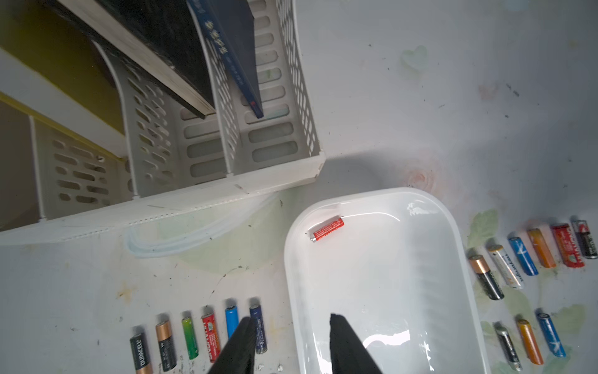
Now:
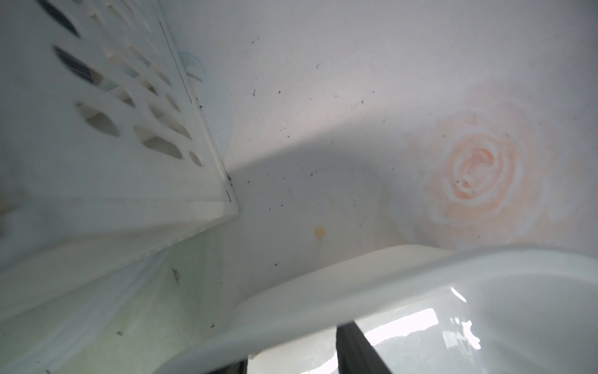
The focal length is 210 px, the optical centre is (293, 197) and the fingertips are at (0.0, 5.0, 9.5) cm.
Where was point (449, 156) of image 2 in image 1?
[407, 174]
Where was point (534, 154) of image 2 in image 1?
[441, 180]
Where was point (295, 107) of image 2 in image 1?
[345, 142]
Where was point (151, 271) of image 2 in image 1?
[270, 200]
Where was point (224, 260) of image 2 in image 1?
[304, 200]
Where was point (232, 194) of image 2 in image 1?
[321, 168]
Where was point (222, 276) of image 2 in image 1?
[302, 206]
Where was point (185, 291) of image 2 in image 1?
[284, 210]
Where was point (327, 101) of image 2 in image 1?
[359, 142]
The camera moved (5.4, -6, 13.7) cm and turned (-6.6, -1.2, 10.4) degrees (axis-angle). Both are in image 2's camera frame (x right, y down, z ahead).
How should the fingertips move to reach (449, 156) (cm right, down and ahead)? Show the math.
Match in image 1: (407, 174)
Lens distortion: small
Corrected for the turn = (407, 174) rotated by (6.6, 1.2, -10.4) degrees = (407, 127)
Parallax in x = 407 − 449 = -42 px
Pixels from centre = 407 − 293 = 114 px
Depth = (focal length × move right − pixels from centre × move ahead) ÷ parallax = (210 × 5.4 − 114 × 13.7) ÷ (-42) = (1134 − 1561.8) ÷ (-42) = -427.8 ÷ (-42) = 10.2 cm
Right of the camera = (x − centre x) × depth ÷ focal length = (449 − 293) × 10.2 ÷ 210 = 7.6 cm
Down from the camera = (y − centre y) × depth ÷ focal length = (156 − 197) × 10.2 ÷ 210 = -2.0 cm
Offset = (right, down, depth) − fingertips = (7.6, -2.0, 10.2) − (0.0, 5.0, 9.5) = (7.6, -7.0, 0.7) cm
If I closed now, would that point be between the fingertips? no
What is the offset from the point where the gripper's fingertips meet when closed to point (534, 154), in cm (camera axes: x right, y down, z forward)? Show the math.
Match in image 1: (441, 180)
Lens distortion: small
Corrected for the turn = (441, 180) rotated by (6.6, 1.2, -10.4) degrees = (443, 127)
Parallax in x = 443 − 534 = -91 px
Pixels from centre = 443 − 293 = 150 px
Depth = (focal length × move right − pixels from centre × move ahead) ÷ parallax = (210 × 5.4 − 150 × 13.7) ÷ (-91) = (1134 − 2055) ÷ (-91) = -921 ÷ (-91) = 10.1 cm
Right of the camera = (x − centre x) × depth ÷ focal length = (534 − 293) × 10.1 ÷ 210 = 11.6 cm
Down from the camera = (y − centre y) × depth ÷ focal length = (154 − 197) × 10.1 ÷ 210 = -2.1 cm
Offset = (right, down, depth) − fingertips = (11.6, -2.1, 10.1) − (0.0, 5.0, 9.5) = (11.6, -7.1, 0.6) cm
If I closed now, would that point be between the fingertips? no
